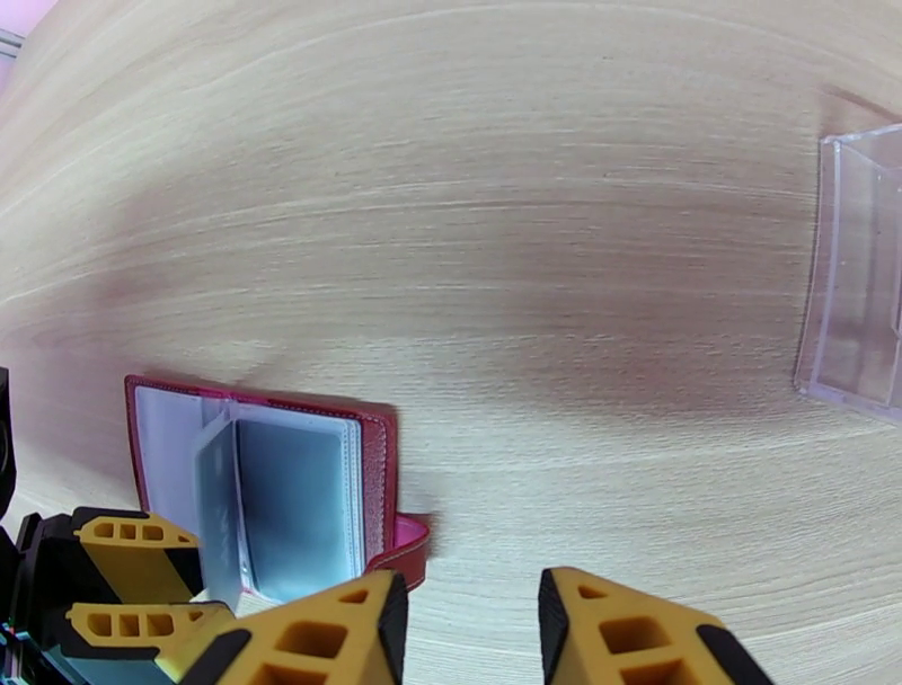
Q: How far do I shift left or right to line up with the card holder at 297,506? Reply in plain English.
A: Close to 0.072m left.
Q: Estimate how much forward motion is left before the fingertips draw level with the card holder at 297,506. Reply in plain English.
A: Around 0.071m to go.
